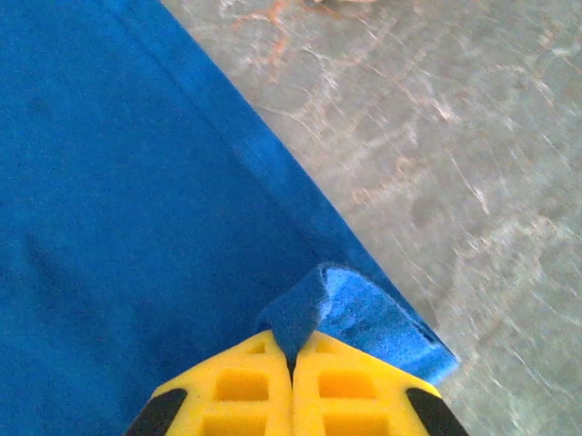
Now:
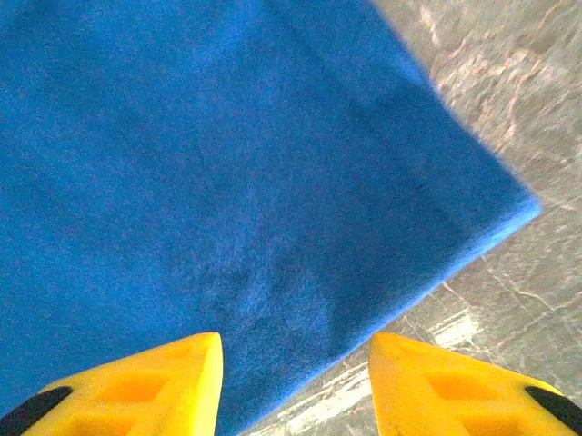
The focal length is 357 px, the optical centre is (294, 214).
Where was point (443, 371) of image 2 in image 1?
on the gripper
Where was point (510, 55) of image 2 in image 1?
[535, 220]
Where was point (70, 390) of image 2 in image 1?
on the gripper
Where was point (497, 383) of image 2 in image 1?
on the gripper
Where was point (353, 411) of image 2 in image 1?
out of view
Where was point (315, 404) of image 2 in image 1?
out of view
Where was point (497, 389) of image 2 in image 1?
on the gripper
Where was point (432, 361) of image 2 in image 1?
on the gripper
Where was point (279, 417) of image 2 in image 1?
out of view
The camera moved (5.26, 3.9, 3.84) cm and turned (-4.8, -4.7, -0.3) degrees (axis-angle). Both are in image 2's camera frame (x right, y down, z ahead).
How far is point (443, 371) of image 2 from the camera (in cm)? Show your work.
In image 1: it moves with the camera, so can't triangulate
Depth by eye ≈ 7.0 cm
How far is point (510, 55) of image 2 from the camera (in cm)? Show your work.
In image 1: (535, 220)
Lens distortion: small
Without the rotation = (535, 220) rotated by (4.8, 4.7, 0.3) degrees = (581, 191)
Parallax in y = 191 − 55 = 136 px
Pixels from centre = 191 − 214 = -23 px
Depth = (focal length × move down − pixels from centre × move ahead) ÷ parallax = (357 × 3.9 − (-23) × 3.84) ÷ 136 = (1392.3 − (-88.32)) ÷ 136 = 1480.62 ÷ 136 = 10.9 cm
